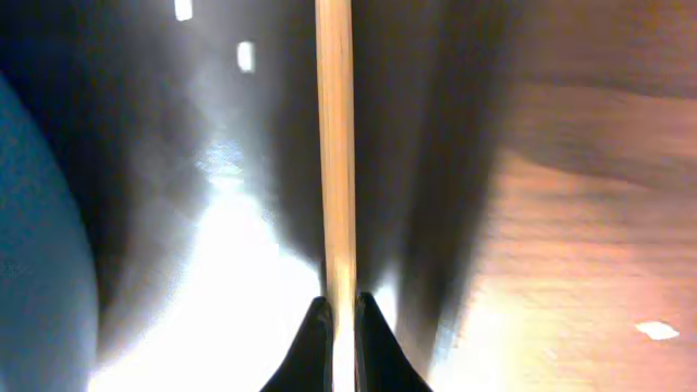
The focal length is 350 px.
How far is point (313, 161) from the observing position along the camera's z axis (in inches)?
3.56

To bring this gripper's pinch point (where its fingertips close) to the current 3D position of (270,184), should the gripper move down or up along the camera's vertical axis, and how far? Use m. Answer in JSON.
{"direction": "up", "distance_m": 0.037}

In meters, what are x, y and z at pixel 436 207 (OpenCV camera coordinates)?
(0.024, 0.003, 0.095)

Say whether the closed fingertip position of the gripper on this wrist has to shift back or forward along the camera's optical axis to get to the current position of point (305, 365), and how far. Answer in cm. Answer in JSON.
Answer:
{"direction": "back", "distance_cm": 3.4}

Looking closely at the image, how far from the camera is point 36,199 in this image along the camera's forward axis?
0.262ft

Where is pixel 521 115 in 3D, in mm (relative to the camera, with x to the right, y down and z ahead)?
(43, -19, 85)

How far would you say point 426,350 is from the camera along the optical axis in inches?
4.43

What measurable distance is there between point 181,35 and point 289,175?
41mm

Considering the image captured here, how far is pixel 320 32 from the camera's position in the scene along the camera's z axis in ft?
0.263

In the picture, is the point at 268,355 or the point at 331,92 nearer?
the point at 331,92

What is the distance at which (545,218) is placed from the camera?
0.310 feet

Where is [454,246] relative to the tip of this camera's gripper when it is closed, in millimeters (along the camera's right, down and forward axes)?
(31, -20, 4)

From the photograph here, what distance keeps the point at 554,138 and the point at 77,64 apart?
11.9 centimetres

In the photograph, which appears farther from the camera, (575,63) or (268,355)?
(268,355)

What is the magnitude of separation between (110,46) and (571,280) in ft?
0.448

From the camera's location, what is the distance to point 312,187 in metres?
0.093

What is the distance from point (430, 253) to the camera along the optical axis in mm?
100

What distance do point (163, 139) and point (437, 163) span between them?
2.79 inches

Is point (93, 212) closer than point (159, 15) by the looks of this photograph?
No

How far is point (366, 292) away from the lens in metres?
0.103

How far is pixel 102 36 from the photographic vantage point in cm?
8.3

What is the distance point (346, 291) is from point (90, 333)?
0.232 feet

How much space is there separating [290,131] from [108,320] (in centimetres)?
9.0

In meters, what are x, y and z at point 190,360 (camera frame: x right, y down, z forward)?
(-0.053, 0.057, 0.119)

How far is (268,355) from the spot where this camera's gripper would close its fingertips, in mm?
38
